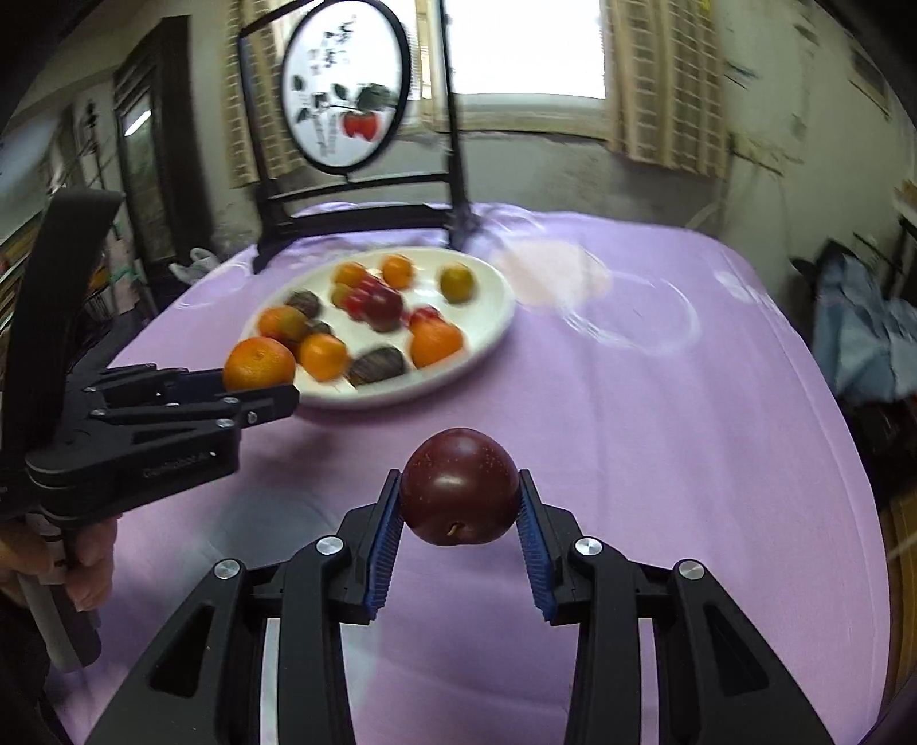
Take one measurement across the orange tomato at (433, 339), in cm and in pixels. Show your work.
Real span ~ 4.0 cm
Edges: (409, 349), (460, 330)
Apparent span = sqrt((460 - 409)**2 + (349 - 330)**2) = 54 px
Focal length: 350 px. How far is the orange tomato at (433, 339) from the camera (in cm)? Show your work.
Distance = focal length * real span / apparent span = 350 * 4.0 / 54 = 25.9 cm
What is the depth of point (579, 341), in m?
0.292
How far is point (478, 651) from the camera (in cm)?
13.7
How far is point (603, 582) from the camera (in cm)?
6.2
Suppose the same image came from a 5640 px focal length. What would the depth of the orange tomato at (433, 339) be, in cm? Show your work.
Distance = focal length * real span / apparent span = 5640 * 4.0 / 54 = 417.8 cm
